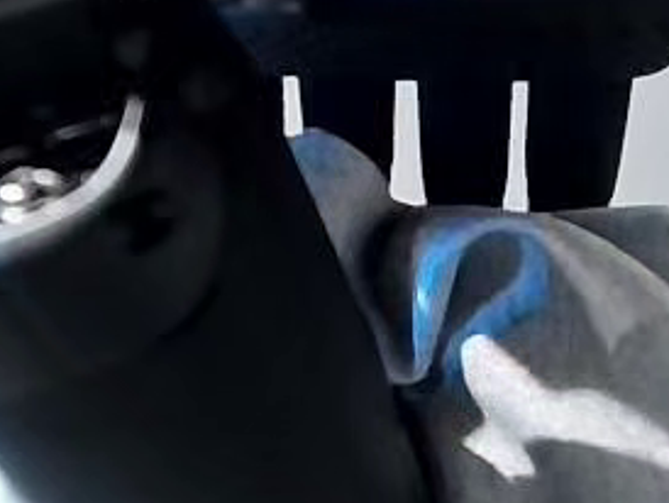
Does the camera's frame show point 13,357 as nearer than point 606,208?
Yes

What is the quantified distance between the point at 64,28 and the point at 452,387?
0.06m

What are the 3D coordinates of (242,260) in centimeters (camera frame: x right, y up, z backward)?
(-0.7, -0.1, -6.2)

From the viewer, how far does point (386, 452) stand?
79 millimetres

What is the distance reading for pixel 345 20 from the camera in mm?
69

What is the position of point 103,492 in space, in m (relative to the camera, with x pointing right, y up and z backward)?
(-0.021, -0.022, -0.070)

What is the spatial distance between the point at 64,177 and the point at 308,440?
0.03 m

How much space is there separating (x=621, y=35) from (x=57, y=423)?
0.215 ft

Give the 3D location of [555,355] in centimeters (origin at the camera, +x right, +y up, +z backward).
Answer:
(2.8, -1.3, -9.0)

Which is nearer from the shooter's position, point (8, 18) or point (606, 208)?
point (8, 18)

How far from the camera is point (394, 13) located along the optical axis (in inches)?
2.72

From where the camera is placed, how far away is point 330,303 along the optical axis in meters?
0.07

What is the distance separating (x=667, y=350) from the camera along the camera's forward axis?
89 millimetres

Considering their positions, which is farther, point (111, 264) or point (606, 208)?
point (606, 208)

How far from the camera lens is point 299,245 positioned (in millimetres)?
66

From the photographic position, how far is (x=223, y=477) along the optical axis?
0.229 feet

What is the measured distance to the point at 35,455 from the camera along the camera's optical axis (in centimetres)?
6.8

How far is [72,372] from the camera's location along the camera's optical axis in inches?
2.47

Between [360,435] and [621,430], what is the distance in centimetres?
3.6
